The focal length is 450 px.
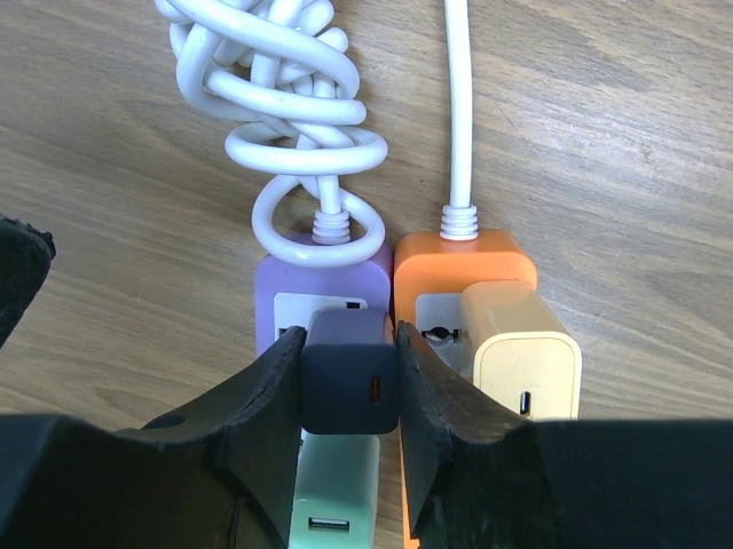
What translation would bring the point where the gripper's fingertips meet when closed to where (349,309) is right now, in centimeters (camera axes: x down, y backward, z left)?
(-0.8, -0.5, 0.1)

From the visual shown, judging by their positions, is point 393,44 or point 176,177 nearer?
point 393,44

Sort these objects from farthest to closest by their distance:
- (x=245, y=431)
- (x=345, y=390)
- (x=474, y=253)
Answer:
(x=474, y=253) > (x=345, y=390) > (x=245, y=431)

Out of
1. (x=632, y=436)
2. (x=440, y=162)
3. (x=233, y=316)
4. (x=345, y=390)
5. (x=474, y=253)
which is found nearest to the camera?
(x=632, y=436)

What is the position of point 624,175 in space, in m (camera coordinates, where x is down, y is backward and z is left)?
(-0.038, -0.165, -0.094)

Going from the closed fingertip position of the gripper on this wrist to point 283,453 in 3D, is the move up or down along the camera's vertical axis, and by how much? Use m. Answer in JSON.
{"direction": "down", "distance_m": 0.022}

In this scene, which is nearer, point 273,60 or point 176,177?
point 273,60

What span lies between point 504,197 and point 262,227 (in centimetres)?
9.0

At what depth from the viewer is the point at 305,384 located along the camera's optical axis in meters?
0.12

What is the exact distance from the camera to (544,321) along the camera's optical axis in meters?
0.12

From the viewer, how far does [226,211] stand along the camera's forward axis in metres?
0.18

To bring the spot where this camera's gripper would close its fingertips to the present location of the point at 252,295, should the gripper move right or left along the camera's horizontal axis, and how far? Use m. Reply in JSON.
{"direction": "left", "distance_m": 0.045}

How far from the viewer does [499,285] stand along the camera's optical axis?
0.478 feet

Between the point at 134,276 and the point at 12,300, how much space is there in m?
0.13

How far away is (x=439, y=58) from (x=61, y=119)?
0.486 ft

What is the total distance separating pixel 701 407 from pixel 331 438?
0.16m

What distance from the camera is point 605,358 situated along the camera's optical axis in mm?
190

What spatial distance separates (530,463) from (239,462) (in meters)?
0.05

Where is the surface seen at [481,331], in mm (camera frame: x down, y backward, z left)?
(14, -120, -30)

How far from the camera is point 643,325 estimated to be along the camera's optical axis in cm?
18.3

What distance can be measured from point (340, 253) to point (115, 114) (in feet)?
0.36

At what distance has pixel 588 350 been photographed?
0.19 meters

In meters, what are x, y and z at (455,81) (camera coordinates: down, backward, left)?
(-0.066, -0.152, -0.029)

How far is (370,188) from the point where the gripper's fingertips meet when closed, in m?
0.06

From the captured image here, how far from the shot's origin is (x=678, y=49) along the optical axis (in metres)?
0.15

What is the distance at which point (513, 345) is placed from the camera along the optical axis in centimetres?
11.2

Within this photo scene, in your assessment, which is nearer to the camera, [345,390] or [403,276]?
[345,390]
